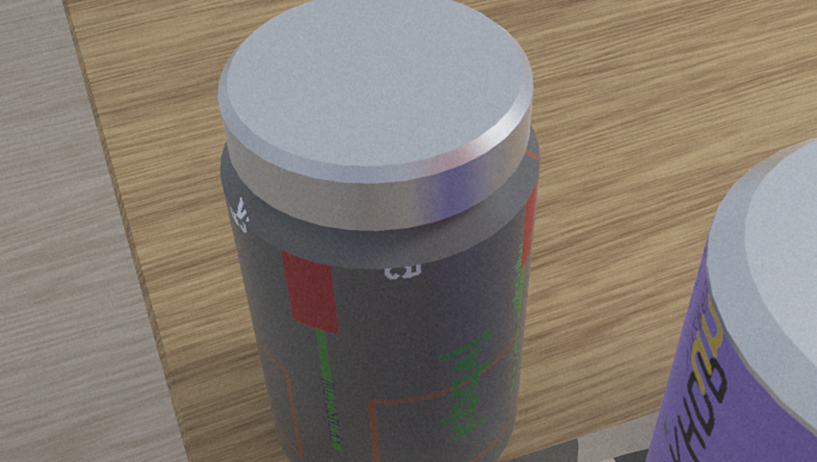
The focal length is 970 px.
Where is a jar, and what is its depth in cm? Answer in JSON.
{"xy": [383, 225], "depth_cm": 16.6}
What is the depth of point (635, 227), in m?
0.30
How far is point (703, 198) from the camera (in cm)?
31.0
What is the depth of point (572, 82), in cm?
35.4
